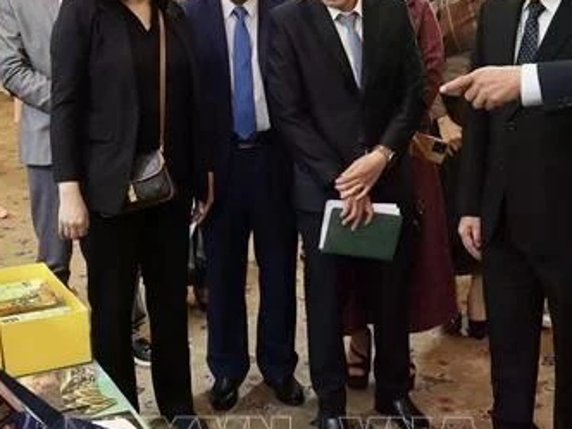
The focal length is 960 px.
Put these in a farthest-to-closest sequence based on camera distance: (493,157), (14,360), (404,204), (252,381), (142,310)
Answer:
(142,310) → (252,381) → (404,204) → (493,157) → (14,360)

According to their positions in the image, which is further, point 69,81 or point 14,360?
point 69,81

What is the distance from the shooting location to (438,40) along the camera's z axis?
325cm

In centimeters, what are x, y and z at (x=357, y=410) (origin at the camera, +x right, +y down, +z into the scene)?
(23, 64, 315)

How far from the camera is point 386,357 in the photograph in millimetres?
2958

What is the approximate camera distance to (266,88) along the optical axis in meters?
2.86

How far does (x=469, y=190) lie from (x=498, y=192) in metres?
0.14

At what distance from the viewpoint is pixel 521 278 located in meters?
2.45

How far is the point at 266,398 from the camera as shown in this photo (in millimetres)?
3265

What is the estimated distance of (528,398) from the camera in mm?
2521

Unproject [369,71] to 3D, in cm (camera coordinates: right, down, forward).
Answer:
(24, -41, 275)

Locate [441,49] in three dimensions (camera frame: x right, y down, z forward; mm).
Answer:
(536, -568, 3294)

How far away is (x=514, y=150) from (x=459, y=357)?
1485 millimetres

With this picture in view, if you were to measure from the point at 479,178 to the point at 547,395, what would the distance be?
3.71 feet

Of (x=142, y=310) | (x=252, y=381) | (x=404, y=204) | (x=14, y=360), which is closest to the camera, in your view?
(x=14, y=360)

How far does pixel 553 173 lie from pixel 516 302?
377 millimetres

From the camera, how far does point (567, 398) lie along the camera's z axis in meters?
2.43

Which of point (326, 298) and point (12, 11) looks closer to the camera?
point (326, 298)

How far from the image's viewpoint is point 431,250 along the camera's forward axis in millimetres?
3260

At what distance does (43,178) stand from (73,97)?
101 centimetres

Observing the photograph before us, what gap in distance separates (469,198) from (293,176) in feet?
2.00

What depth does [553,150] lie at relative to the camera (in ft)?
7.44

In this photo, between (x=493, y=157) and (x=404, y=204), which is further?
(x=404, y=204)
